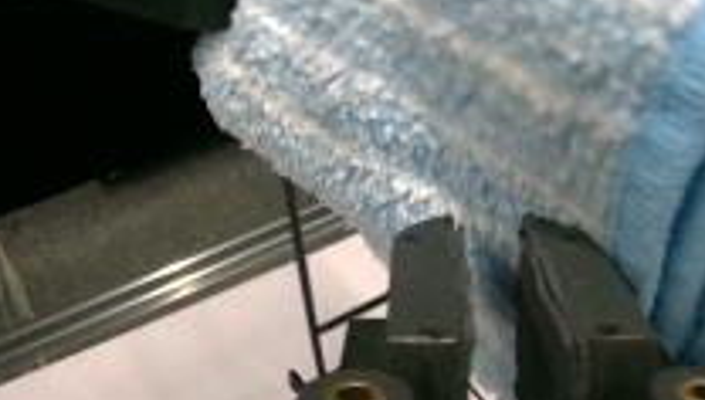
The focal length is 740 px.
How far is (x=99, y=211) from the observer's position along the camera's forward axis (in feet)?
4.896

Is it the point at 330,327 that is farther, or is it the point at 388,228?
the point at 330,327

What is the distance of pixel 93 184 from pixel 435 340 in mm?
1566

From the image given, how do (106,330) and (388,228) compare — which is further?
(106,330)

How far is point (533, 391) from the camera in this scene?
0.289ft

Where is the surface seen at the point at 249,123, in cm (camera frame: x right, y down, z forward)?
(-2.2, -1.7, 16.6)

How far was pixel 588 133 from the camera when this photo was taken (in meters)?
0.111

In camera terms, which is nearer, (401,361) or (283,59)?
(401,361)

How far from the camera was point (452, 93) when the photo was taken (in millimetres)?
130

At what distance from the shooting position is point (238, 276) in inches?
52.90

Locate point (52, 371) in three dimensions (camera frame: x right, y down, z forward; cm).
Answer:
(-15.7, 9.0, 40.0)

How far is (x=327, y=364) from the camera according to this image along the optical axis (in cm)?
38.9

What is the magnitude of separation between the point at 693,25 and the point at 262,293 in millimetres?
359

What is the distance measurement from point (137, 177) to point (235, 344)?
1216 mm

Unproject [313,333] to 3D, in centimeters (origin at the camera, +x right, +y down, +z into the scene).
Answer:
(-1.9, 6.8, 37.5)

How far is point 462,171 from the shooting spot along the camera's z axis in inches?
5.18

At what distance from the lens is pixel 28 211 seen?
150.2cm

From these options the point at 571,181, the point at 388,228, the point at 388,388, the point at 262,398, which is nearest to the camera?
the point at 388,388

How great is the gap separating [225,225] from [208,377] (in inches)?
41.96

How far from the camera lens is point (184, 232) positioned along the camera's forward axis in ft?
4.724

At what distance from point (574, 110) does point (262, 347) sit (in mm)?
318

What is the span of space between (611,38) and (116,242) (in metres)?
1.411

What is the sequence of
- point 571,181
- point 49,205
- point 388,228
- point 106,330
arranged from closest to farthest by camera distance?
point 571,181, point 388,228, point 106,330, point 49,205
